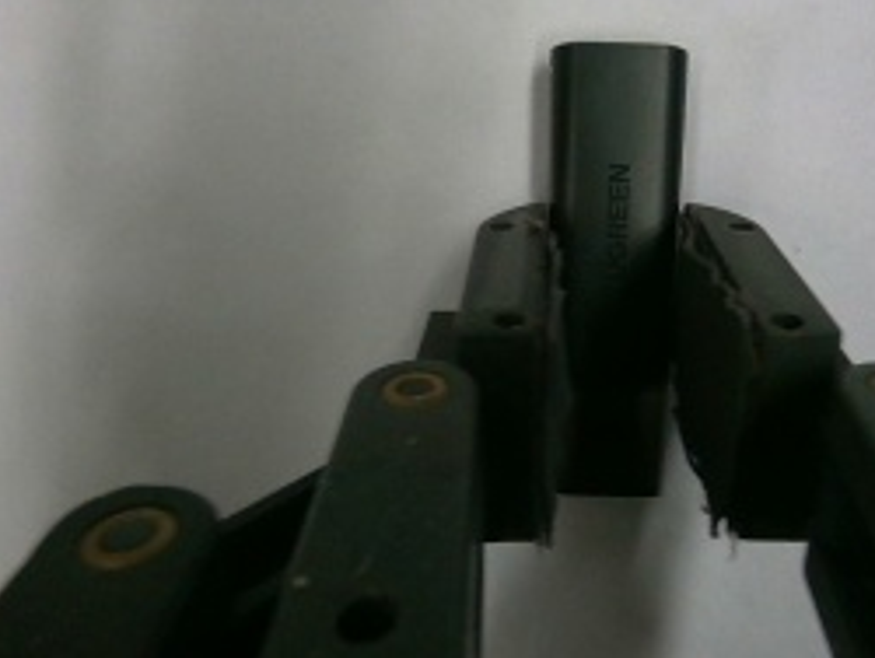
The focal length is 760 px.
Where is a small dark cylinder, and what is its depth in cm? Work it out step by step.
Position in the image: (617, 78)
Endpoints: (610, 492), (620, 44)
Size in the image = √((620 - 610)² + (492 - 44)²) = 448 px
Actual size ≈ 5.3 cm
Distance from the camera = focal length × actual size / size in the image = 760 × 5.3 / 448 = 9.0 cm
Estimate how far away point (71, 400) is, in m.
0.11
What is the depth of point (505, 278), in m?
0.08
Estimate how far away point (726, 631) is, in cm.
11.0
